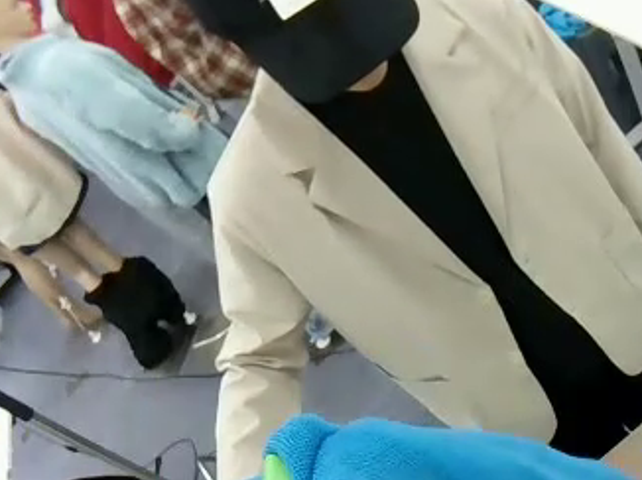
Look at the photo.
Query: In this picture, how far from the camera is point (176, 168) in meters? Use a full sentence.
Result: The estimated depth of point (176, 168) from the camera is 1.91 m.
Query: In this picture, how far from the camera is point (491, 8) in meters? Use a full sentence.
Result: The estimated depth of point (491, 8) from the camera is 0.67 m.
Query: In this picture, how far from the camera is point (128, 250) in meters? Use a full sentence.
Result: The estimated depth of point (128, 250) from the camera is 3.81 m.
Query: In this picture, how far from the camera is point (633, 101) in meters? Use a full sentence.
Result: The estimated depth of point (633, 101) from the camera is 2.28 m.
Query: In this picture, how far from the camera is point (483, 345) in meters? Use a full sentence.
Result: The estimated depth of point (483, 345) from the camera is 0.77 m.
